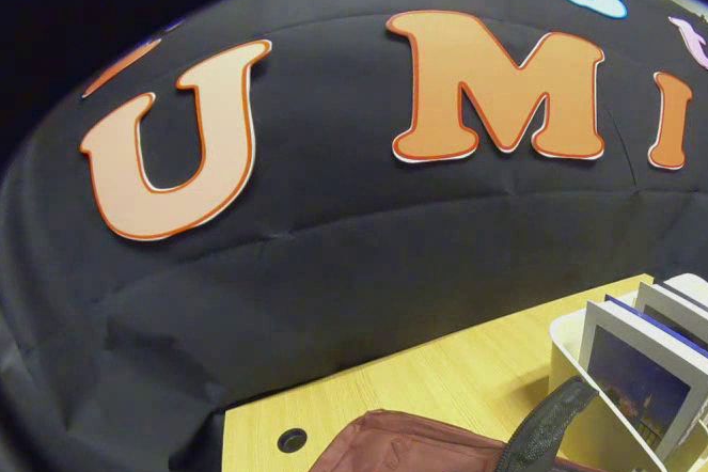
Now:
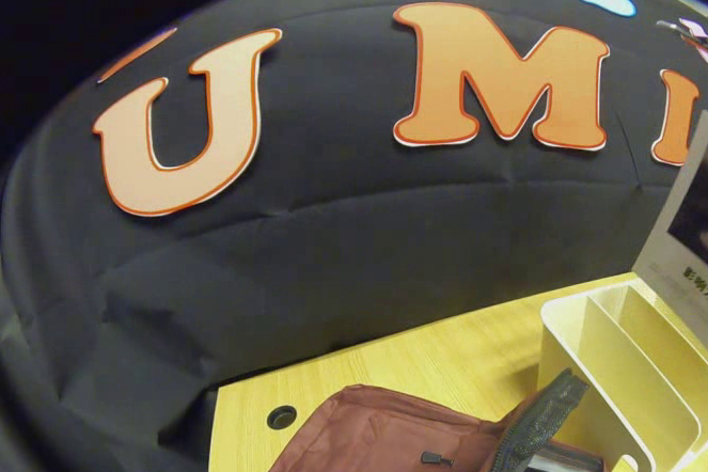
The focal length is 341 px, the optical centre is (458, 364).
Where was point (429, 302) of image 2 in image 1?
[434, 319]
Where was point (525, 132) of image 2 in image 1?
[525, 144]
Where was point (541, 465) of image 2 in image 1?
out of view
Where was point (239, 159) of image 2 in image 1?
[236, 179]
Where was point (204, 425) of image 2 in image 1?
[213, 449]
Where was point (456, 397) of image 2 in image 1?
[467, 415]
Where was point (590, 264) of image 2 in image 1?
[591, 273]
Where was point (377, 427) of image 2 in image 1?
[400, 452]
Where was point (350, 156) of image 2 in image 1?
[350, 175]
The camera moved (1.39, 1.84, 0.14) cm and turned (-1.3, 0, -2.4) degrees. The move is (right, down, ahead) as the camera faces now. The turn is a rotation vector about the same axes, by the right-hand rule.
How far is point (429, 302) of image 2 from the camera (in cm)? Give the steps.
Match in image 1: (434, 319)
Lens distortion: too large to triangulate
Depth by eye ≈ 62.6 cm
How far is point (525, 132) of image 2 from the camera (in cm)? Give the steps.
Match in image 1: (525, 144)
Lens distortion: too large to triangulate
Depth by eye ≈ 40.6 cm
